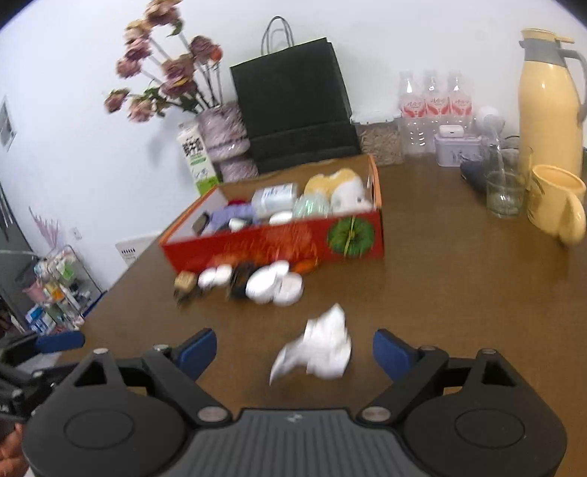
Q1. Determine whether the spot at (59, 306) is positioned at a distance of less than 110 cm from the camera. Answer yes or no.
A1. no

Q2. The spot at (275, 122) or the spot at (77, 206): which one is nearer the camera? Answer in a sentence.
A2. Between the spot at (275, 122) and the spot at (77, 206), the lens is nearest to the spot at (275, 122).

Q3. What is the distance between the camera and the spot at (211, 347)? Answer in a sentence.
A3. By my estimate, the spot at (211, 347) is 11.7 cm from the camera.

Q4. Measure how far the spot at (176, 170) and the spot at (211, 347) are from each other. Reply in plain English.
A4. Straight-line distance, the spot at (176, 170) to the spot at (211, 347): 93.5 cm.

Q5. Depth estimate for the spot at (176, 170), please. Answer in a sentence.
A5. The camera is separated from the spot at (176, 170) by 91.8 cm.

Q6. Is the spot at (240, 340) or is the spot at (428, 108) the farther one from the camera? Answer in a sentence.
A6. Comparing how far the spot at (240, 340) and the spot at (428, 108) are from the camera, the farther is the spot at (428, 108).

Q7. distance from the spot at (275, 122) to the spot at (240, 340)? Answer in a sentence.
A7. Measured in 3D, the distance from the spot at (275, 122) to the spot at (240, 340) is 52.1 cm.

